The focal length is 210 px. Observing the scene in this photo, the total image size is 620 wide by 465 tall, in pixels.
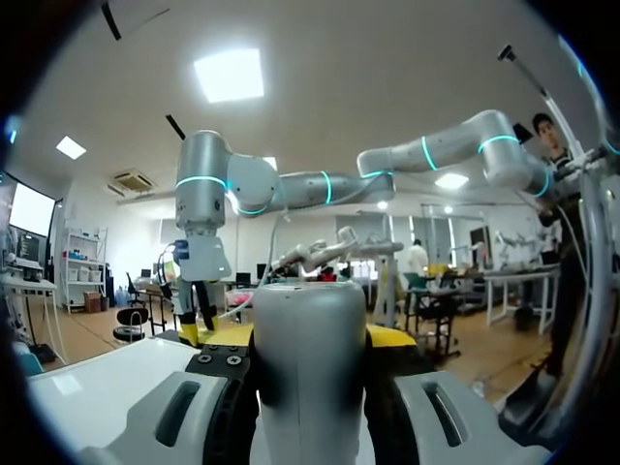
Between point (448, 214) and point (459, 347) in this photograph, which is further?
point (448, 214)

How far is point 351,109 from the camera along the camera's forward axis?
1.928 meters

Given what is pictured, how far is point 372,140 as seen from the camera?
2485 millimetres

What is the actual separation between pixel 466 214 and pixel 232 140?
5.117 metres

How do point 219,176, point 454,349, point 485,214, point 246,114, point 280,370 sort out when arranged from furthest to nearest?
point 485,214 > point 246,114 > point 454,349 > point 219,176 > point 280,370

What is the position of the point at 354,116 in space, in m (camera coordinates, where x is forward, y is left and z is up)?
(2.033, -0.449, 1.420)

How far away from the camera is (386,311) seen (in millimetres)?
1960

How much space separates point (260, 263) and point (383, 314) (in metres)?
3.190

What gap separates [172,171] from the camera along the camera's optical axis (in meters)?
2.783

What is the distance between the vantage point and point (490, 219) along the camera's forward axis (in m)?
3.531

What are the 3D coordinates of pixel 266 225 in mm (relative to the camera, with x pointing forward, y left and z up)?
(4673, 1118, 338)

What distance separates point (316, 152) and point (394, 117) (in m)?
1.253

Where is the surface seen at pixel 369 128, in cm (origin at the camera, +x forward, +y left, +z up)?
(223.3, -68.1, 139.4)

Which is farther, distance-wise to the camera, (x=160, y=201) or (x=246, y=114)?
(x=160, y=201)

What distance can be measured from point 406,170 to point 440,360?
1870 millimetres

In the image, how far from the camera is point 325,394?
0.065m

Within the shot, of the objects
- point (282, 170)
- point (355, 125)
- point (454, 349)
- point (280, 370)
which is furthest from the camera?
point (282, 170)

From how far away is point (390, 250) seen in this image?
5.999 feet

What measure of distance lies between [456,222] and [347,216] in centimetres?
275.9

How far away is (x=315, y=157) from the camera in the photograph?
9.669 feet

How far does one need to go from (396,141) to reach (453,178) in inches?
71.13

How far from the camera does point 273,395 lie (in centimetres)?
6.9

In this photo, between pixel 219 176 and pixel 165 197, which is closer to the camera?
pixel 219 176
